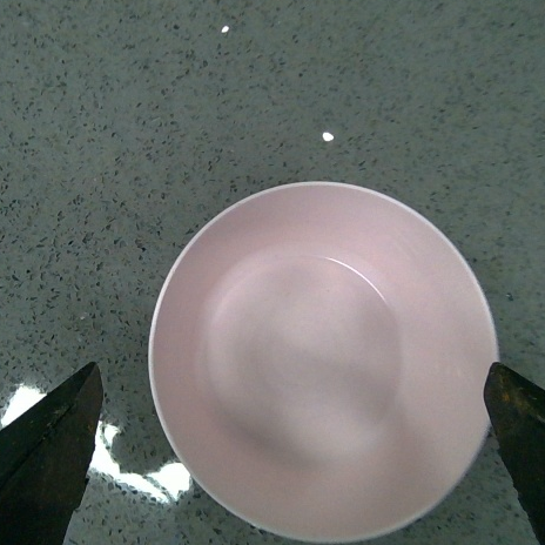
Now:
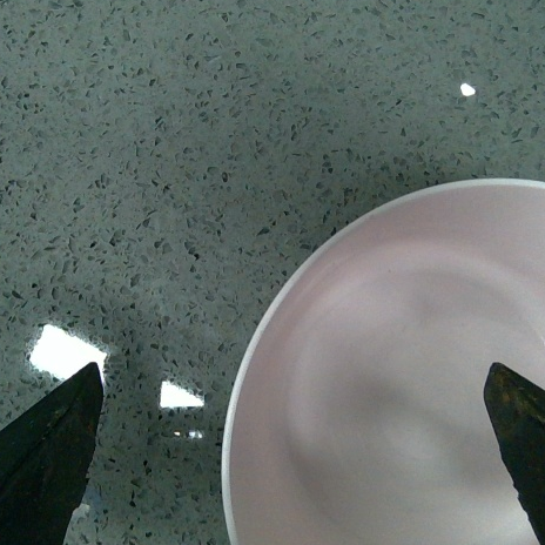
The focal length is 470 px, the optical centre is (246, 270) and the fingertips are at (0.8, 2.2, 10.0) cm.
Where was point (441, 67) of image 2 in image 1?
[309, 122]
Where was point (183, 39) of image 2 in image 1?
[135, 106]
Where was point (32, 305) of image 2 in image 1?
[26, 285]
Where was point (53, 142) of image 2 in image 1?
[44, 174]
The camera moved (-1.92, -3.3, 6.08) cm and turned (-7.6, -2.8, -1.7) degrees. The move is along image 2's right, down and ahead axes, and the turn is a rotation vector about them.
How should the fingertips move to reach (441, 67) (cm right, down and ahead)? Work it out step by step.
Same point in image 1: (309, 122)
Lens distortion: small
Without the rotation = (309, 122) rotated by (7.6, 2.8, 1.7) degrees = (342, 51)
Shift in x = 342 - 441 = -99 px
Pixels from centre = 342 - 246 = 96 px
Depth = (focal length * move right - pixels from centre * move ahead) / shift = (470 * (-1.92) - 96 * 6.08) / (-99) = (-902.4 - 583.68) / (-99) = -1486.08 / (-99) = 15.0 cm
Right of the camera = (x - centre x) * depth / focal length = (441 - 246) * 15.0 / 470 = 6.2 cm
Down from the camera = (y - centre y) * depth / focal length = (67 - 270) * 15.0 / 470 = -6.5 cm
From the fingertips = (right, down, depth) - fingertips = (6.2, -6.5, 15.0) - (0.8, 2.2, 10.0) = (5.4, -8.7, 5.0) cm
Is that point where the fingertips would close? no
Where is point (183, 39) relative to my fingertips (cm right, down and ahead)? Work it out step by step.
Same point in image 1: (135, 106)
Lens distortion: small
Without the rotation = (135, 106) rotated by (7.6, 2.8, 1.7) degrees = (159, 31)
Shift in x = 159 - 183 = -24 px
Pixels from centre = 159 - 246 = -87 px
Depth = (focal length * move right - pixels from centre * move ahead) / shift = (470 * (-1.92) - (-87) * 6.08) / (-24) = (-902.4 - (-528.96)) / (-24) = -373.44 / (-24) = 15.6 cm
Right of the camera = (x - centre x) * depth / focal length = (183 - 246) * 15.6 / 470 = -2.1 cm
Down from the camera = (y - centre y) * depth / focal length = (39 - 270) * 15.6 / 470 = -7.7 cm
From the fingertips = (right, down, depth) - fingertips = (-2.1, -7.7, 15.6) - (0.8, 2.2, 10.0) = (-2.9, -9.9, 5.6) cm
Is that point where the fingertips would close? no
